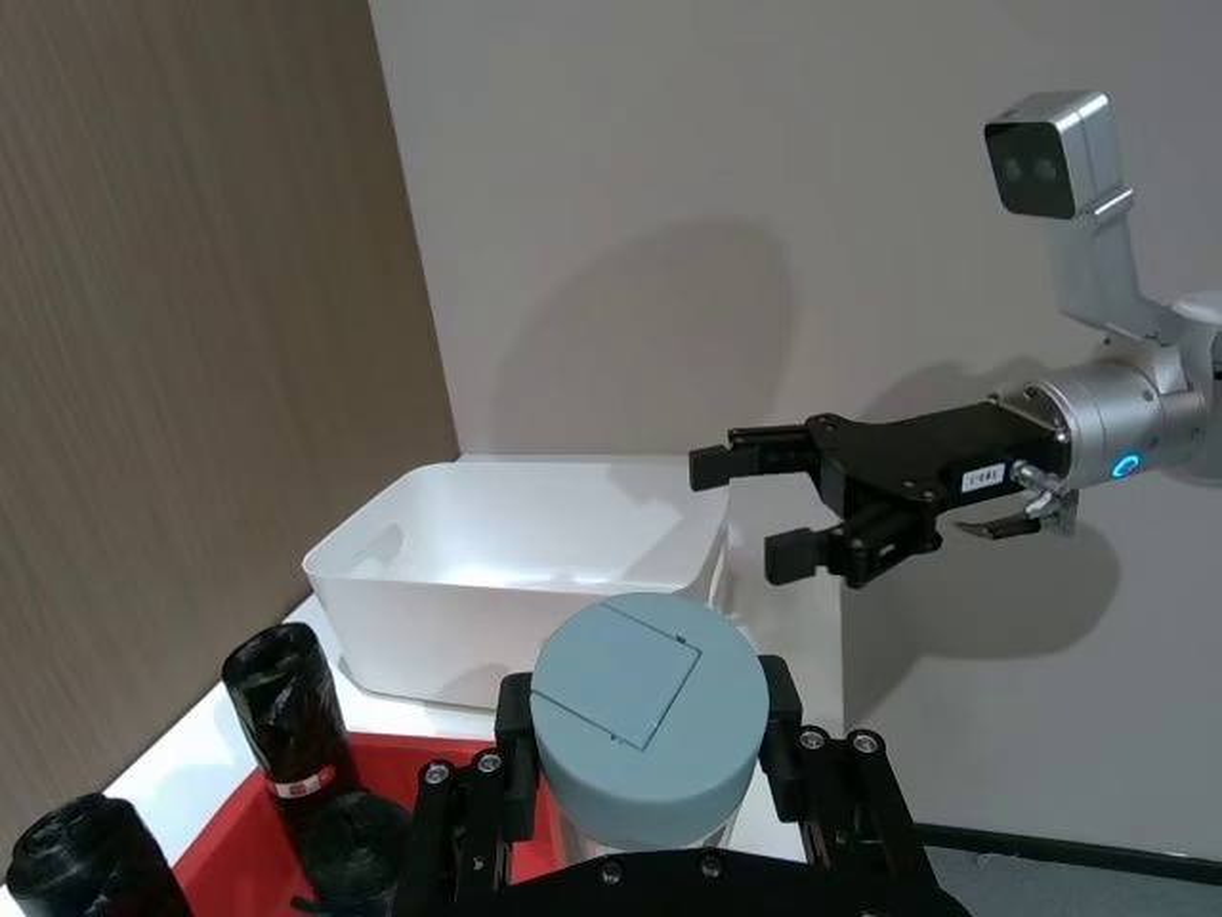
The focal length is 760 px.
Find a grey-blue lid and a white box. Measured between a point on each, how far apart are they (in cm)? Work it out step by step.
Grey-blue lid: pixel (646, 686), depth ≈ 16.1 cm
White box: pixel (478, 612), depth ≈ 49.8 cm
Offset across the image ≈ 11.2 cm
Depth offset = 49.8 - 16.1 = 33.7 cm
Distance = sqrt(offset across the image^2 + depth offset^2) = sqrt(11.2^2 + 33.7^2) = 35.5 cm
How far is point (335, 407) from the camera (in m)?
0.766
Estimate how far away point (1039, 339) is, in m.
0.799
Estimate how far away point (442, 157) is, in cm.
87.0
